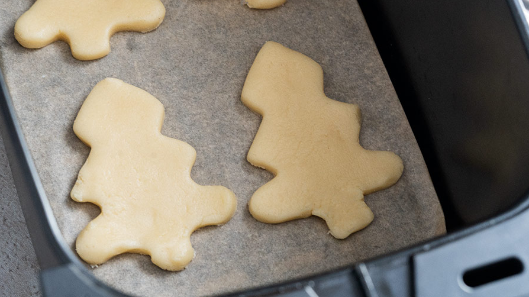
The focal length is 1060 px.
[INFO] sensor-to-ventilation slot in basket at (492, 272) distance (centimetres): 39.0
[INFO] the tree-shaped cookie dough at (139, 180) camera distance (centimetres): 46.3
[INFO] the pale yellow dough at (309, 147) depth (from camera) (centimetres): 47.9
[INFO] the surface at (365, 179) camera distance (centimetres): 47.0
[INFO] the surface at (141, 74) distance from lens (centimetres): 49.7
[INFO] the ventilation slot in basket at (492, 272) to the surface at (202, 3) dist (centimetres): 20.3
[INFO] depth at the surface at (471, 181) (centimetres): 46.2
